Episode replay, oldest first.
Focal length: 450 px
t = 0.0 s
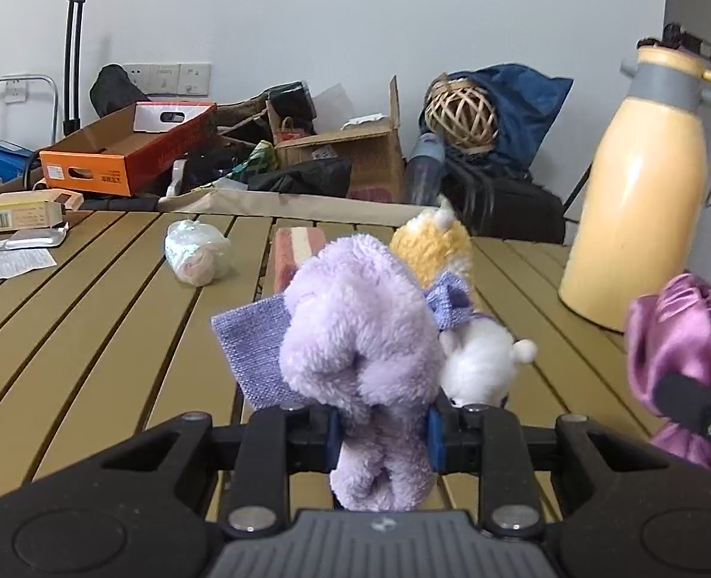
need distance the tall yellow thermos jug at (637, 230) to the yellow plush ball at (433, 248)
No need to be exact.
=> 27 cm.
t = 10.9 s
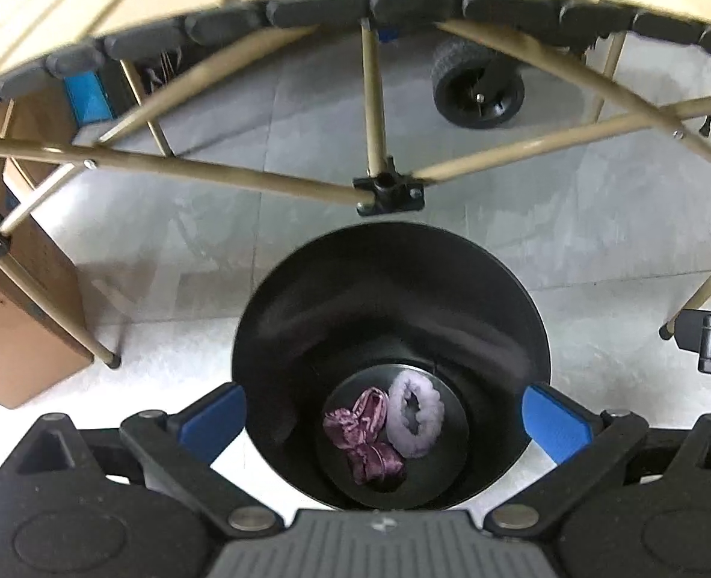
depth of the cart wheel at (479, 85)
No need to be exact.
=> 70 cm.
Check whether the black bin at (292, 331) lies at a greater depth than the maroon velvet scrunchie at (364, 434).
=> No.
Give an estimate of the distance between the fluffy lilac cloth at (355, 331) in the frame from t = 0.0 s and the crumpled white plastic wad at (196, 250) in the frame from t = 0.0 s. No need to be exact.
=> 35 cm.
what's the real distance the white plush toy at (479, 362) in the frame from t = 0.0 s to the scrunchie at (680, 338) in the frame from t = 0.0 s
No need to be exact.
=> 11 cm.
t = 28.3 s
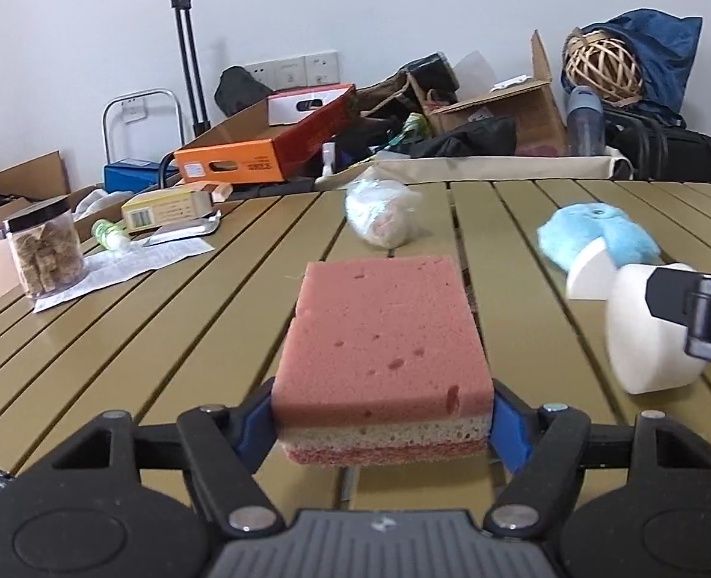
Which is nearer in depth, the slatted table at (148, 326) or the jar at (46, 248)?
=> The slatted table.
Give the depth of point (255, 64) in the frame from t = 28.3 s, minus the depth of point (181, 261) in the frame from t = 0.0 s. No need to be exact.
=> 68 cm.
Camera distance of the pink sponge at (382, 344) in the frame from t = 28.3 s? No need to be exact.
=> 15 cm.
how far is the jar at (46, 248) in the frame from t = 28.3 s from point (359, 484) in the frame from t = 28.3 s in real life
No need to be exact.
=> 43 cm.
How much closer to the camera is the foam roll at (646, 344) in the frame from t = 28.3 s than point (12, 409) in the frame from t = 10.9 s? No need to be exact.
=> 42 cm.
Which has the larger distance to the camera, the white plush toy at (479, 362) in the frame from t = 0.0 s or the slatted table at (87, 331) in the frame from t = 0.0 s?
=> The slatted table.
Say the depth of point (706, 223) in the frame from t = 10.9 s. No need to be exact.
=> 65 cm.
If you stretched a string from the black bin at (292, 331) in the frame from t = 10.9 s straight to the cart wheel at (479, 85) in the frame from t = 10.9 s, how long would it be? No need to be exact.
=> 56 cm.
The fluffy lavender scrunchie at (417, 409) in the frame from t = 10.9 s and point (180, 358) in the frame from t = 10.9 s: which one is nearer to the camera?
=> The fluffy lavender scrunchie at (417, 409) in the frame from t = 10.9 s.
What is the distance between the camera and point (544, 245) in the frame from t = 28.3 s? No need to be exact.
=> 32 cm.
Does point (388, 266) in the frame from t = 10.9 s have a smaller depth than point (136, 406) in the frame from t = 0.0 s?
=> No.
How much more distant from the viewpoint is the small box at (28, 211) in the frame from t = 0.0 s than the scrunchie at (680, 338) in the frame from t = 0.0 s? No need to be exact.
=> 36 cm.
